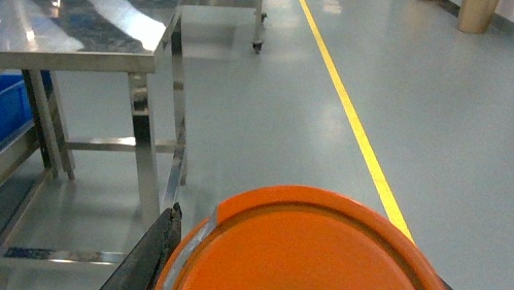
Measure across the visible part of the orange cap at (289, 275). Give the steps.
Physical size: about 4.4 cm
Edges: (160, 275), (437, 275)
Apparent size = 437 - 160 = 277 px
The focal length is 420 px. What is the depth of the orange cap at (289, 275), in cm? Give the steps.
Distance = focal length * physical size / apparent size = 420 * 4.4 / 277 = 6.7 cm
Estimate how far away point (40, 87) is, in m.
1.463
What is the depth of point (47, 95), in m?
1.506
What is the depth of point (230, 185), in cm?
171.7
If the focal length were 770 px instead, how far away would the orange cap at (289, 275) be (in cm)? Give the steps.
Distance = focal length * physical size / apparent size = 770 * 4.4 / 277 = 12.2 cm
